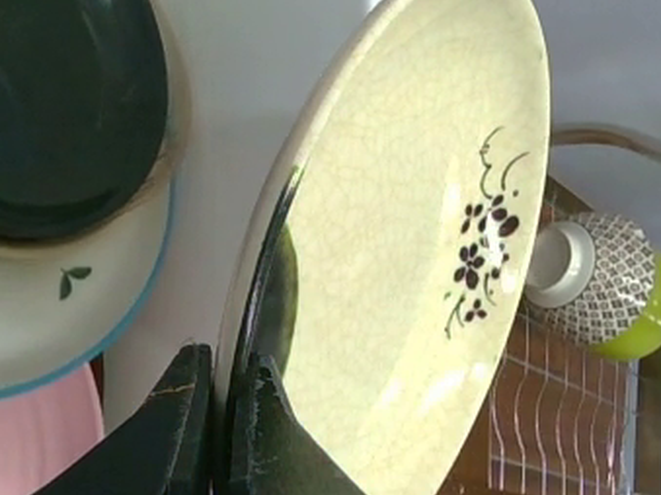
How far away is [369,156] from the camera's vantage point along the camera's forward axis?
0.569 feet

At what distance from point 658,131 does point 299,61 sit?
0.417 metres

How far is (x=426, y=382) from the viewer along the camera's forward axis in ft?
0.739

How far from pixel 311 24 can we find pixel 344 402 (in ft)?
0.496

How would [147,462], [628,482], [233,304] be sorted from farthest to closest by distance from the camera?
1. [628,482]
2. [233,304]
3. [147,462]

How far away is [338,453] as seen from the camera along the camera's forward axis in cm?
19.1

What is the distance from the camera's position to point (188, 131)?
310mm

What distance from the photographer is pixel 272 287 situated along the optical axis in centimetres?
15.0

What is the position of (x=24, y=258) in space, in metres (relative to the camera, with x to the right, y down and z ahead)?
(-0.102, 0.004, 0.246)

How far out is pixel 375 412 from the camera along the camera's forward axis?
0.679 feet

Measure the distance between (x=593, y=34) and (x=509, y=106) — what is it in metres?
0.321

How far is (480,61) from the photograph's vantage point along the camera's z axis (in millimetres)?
188

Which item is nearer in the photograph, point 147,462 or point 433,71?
point 147,462

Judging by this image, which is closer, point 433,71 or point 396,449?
point 433,71

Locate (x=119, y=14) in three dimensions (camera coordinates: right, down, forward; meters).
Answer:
(-0.076, -0.084, 0.268)

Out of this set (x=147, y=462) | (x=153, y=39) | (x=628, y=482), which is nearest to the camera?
(x=147, y=462)

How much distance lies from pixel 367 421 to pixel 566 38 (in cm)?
37.4

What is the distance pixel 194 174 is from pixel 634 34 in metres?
0.319

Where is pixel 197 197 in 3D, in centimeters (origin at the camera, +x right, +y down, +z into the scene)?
(-5.4, -2.0, 30.7)

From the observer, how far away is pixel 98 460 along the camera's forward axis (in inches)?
3.46

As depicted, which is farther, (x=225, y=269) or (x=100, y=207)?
(x=225, y=269)

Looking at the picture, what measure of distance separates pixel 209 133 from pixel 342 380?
5.88 inches

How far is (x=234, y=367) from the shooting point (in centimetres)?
12.2
